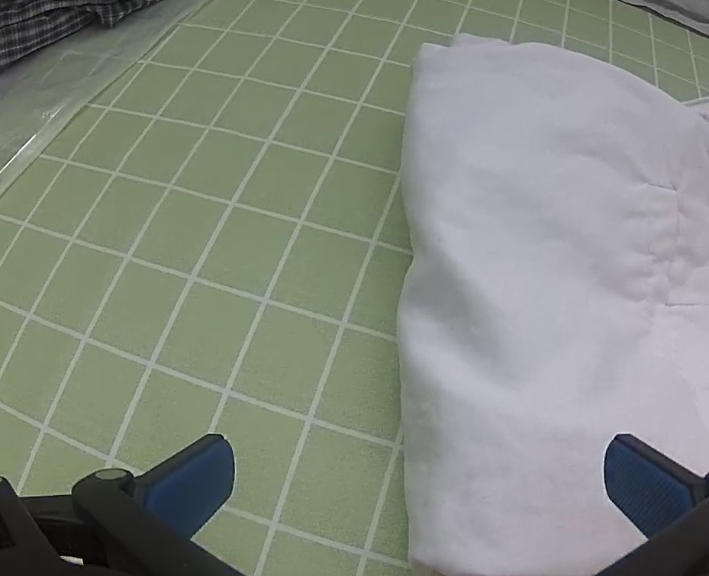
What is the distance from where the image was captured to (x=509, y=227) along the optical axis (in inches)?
8.35

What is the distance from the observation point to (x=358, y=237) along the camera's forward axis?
0.280m

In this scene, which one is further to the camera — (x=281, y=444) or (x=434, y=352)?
(x=281, y=444)

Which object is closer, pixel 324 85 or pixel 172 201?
pixel 172 201

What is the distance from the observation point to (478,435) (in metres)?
0.173

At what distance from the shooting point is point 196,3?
0.383 meters

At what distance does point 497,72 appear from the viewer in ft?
0.800

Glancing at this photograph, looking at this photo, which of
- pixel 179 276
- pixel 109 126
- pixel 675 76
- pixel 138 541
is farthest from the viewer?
pixel 675 76

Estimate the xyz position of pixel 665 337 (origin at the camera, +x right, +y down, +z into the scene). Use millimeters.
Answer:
(135, 21, 223)

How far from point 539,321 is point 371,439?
0.087m

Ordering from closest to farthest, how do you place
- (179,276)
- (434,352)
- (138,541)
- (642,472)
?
1. (138,541)
2. (642,472)
3. (434,352)
4. (179,276)

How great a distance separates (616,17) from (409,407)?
1.287ft

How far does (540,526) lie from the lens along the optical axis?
0.157m

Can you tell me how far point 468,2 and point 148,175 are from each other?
269mm

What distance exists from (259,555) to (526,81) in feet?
0.759

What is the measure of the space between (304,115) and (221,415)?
17.9 centimetres

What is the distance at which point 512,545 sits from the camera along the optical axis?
156mm

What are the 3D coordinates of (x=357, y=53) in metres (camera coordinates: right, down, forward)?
(-0.001, -0.154, 0.354)

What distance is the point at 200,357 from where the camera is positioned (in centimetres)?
24.7

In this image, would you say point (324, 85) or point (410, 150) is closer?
point (410, 150)

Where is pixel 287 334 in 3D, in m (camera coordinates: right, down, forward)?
(-0.030, 0.021, 0.254)

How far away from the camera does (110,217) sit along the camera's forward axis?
11.18 inches
